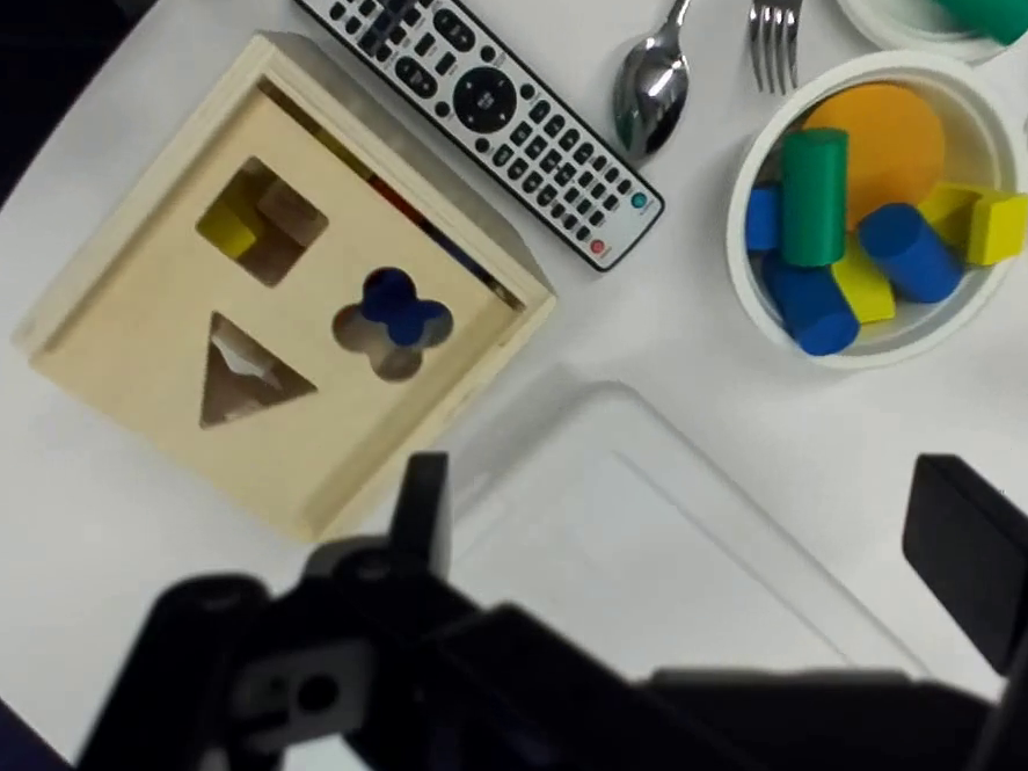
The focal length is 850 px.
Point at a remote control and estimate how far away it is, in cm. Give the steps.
Position in the image: (478, 117)
Opposite edges: (443, 130), (512, 52)
Apparent size = sqrt((512 - 443)**2 + (130 - 52)**2) = 104 px
Physical size ~ 4.8 cm
Distance from the camera = focal length * physical size / apparent size = 850 * 4.8 / 104 = 39.2 cm
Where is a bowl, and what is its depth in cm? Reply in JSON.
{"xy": [738, 217], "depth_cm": 43.5}
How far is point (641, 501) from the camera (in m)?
0.400
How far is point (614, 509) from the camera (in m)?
0.399
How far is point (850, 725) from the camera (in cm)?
8.9
